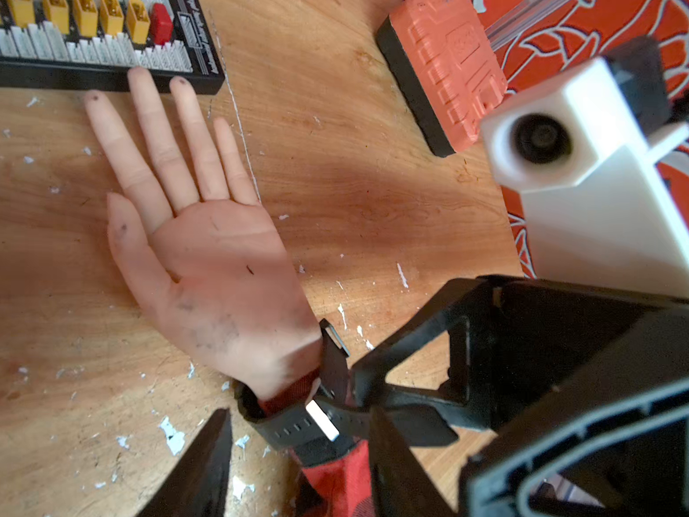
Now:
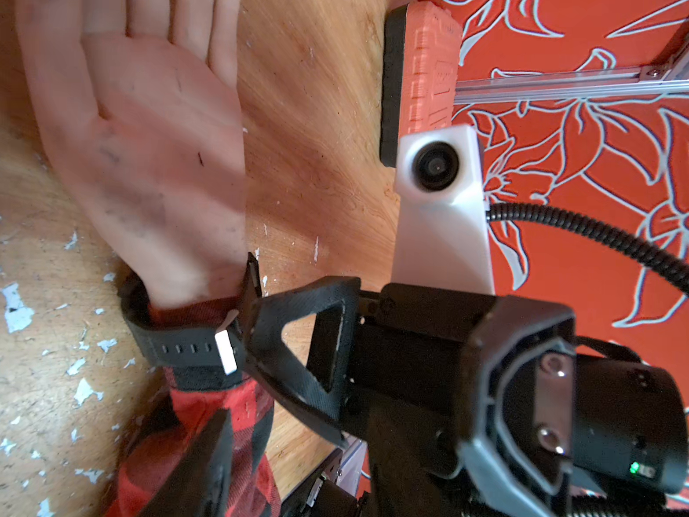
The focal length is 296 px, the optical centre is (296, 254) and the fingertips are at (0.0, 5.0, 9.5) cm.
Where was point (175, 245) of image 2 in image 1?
[254, 346]
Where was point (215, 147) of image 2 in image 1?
[257, 253]
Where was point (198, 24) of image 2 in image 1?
[214, 178]
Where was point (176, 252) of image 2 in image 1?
[257, 351]
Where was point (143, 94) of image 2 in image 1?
[194, 248]
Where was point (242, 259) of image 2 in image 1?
[315, 330]
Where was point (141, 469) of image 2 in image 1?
out of view
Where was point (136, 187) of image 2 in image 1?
[209, 319]
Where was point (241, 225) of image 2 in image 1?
[303, 301]
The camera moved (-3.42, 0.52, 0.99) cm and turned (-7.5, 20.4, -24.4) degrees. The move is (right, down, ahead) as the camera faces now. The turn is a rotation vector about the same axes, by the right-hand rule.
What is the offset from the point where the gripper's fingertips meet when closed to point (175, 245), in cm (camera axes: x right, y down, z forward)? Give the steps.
In image 1: (254, 346)
Lens distortion: small
Corrected for the turn = (254, 346) rotated by (7.5, -20.4, 24.4) degrees = (110, 264)
Shift in x = 110 - 175 = -65 px
Pixels from centre = 110 - 296 = -186 px
Depth = (focal length × move right - pixels from centre × move ahead) / shift = (296 × (-3.42) - (-186) × 0.99) / (-65) = (-1012.32 - (-184.14)) / (-65) = -828.18 / (-65) = 12.7 cm
Right of the camera = (x - centre x) × depth / focal length = (175 - 296) × 12.7 / 296 = -5.2 cm
Down from the camera = (y - centre y) × depth / focal length = (245 - 254) × 12.7 / 296 = -0.4 cm
From the fingertips = (right, down, depth) - fingertips = (-5.2, -0.4, 12.7) - (0.0, 5.0, 9.5) = (-5.2, -5.4, 3.2) cm
Is that point where the fingertips would close? no
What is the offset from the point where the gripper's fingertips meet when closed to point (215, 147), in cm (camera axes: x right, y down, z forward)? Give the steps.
In image 1: (257, 253)
Lens distortion: small
Corrected for the turn = (257, 253) rotated by (7.5, -20.4, 24.4) degrees = (155, 170)
Shift in x = 155 - 215 = -60 px
Pixels from centre = 155 - 296 = -141 px
Depth = (focal length × move right - pixels from centre × move ahead) / shift = (296 × (-3.42) - (-141) × 0.99) / (-60) = (-1012.32 - (-139.59)) / (-60) = -872.73 / (-60) = 14.5 cm
Right of the camera ≈ -4.0 cm
Down from the camera ≈ -4.9 cm
From the fingertips = (right, down, depth) - fingertips = (-4.0, -4.9, 14.5) - (0.0, 5.0, 9.5) = (-4.0, -9.9, 5.0) cm
Is that point where the fingertips would close? no
